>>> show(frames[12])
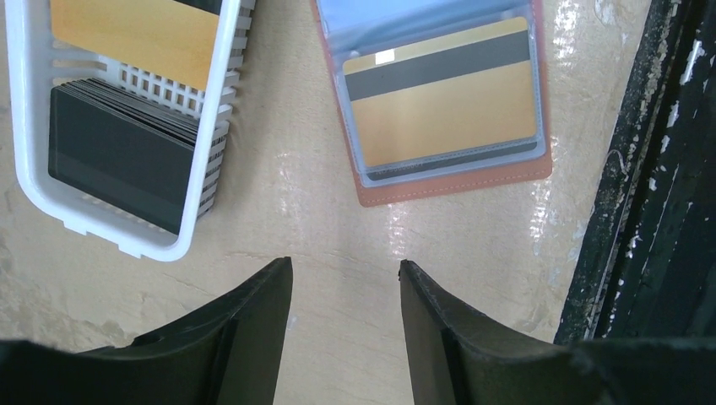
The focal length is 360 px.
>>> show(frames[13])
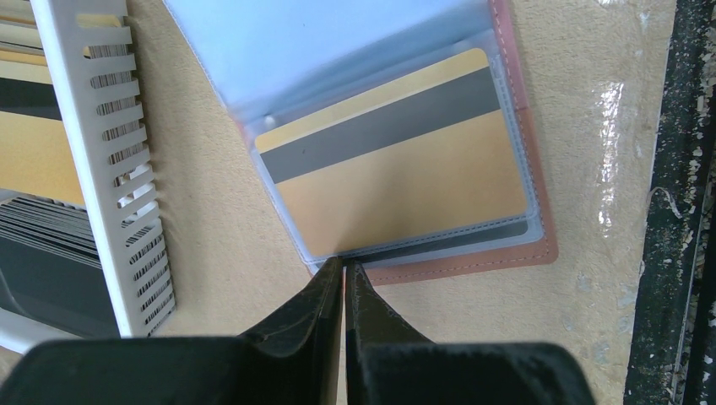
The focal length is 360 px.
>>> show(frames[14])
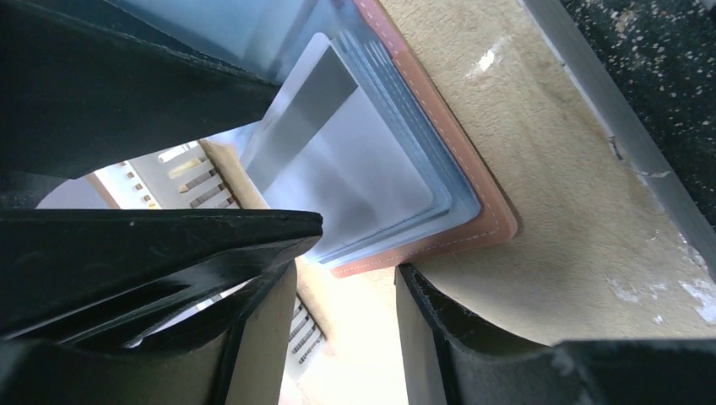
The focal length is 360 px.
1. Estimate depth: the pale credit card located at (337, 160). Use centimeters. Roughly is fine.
12
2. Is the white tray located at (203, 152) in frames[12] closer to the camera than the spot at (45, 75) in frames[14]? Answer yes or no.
no
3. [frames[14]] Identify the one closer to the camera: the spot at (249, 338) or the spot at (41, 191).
spot at (249, 338)
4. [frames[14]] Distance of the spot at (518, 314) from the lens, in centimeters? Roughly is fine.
12
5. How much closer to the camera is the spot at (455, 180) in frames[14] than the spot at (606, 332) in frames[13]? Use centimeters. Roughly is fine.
5
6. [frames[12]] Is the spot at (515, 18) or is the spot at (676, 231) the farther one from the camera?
spot at (676, 231)
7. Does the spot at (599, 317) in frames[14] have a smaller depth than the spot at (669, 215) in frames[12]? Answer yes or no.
yes
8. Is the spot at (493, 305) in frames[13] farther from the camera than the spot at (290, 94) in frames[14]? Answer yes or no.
yes
